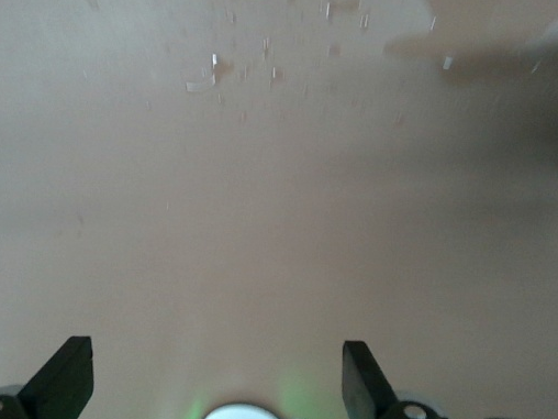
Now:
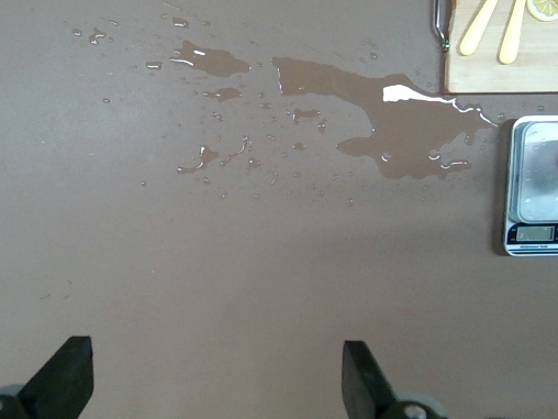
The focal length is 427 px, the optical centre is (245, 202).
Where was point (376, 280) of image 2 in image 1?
[428, 213]
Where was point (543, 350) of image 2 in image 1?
out of view
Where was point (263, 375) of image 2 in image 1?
[295, 314]
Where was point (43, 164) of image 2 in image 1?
[33, 89]
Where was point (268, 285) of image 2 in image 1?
[299, 219]
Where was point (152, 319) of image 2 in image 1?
[171, 257]
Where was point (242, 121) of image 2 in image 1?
[261, 21]
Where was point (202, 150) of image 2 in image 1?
[214, 61]
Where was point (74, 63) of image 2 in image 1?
out of view
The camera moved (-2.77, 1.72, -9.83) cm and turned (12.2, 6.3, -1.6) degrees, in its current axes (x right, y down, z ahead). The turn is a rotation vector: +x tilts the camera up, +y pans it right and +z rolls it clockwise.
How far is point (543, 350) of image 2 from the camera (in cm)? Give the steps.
In image 1: out of view, so can't triangulate
Depth by eye ~ 66.6 cm
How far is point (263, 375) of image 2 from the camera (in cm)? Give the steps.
In image 1: (295, 314)
Lens distortion: small
With the camera's turn undone = (295, 314) rotated by (-12.2, -6.3, 1.6) degrees = (245, 418)
Parallax in y = 418 - 375 = 43 px
Pixels from centre = 418 - 202 = 216 px
Depth = (focal length * move down - pixels from centre * move ahead) / parallax = (427 * 1.72 - 216 * (-9.83)) / 43 = (734.44 - (-2123.28)) / 43 = 2857.72 / 43 = 66.5 cm
